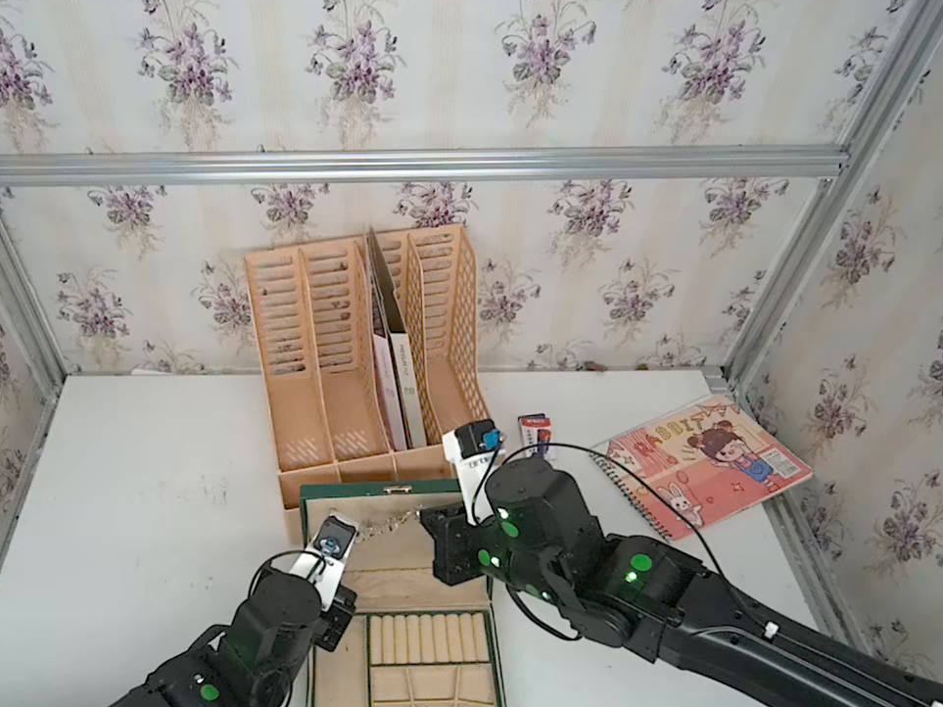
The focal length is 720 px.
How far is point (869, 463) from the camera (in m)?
0.985
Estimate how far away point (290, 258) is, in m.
1.025
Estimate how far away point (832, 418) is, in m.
1.047
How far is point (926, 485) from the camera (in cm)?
88.8
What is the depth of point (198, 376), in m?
1.263
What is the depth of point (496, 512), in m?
0.563
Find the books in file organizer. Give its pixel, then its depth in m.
(400, 351), 0.868 m
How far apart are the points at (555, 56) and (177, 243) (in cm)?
58.8
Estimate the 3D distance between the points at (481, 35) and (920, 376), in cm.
69.2
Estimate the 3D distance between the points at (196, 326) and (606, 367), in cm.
70.6
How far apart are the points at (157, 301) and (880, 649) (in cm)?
116.4
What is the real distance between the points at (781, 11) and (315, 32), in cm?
55.7
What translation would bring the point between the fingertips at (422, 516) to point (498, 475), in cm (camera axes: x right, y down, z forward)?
5.0, -5.2, -17.4
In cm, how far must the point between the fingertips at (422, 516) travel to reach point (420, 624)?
19.4
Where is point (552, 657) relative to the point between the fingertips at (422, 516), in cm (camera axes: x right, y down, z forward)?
17.6, 19.6, 15.4
